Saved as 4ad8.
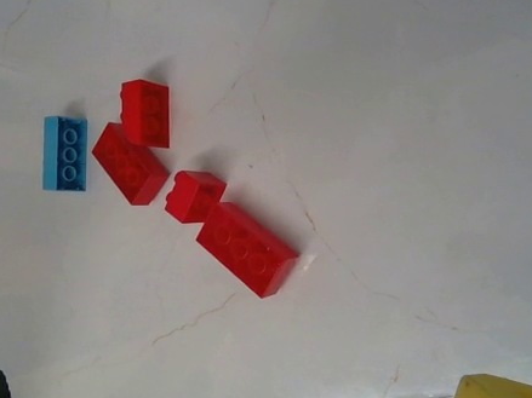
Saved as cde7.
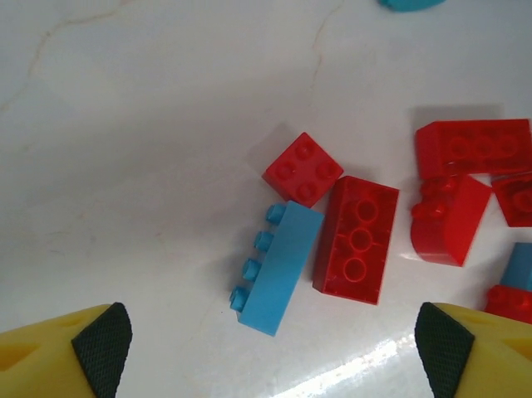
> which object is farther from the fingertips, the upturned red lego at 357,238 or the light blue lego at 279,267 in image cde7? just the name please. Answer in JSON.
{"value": "upturned red lego"}
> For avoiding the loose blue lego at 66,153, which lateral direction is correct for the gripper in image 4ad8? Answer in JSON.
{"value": "right"}
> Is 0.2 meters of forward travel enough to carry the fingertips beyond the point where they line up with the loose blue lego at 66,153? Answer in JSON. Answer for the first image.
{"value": false}
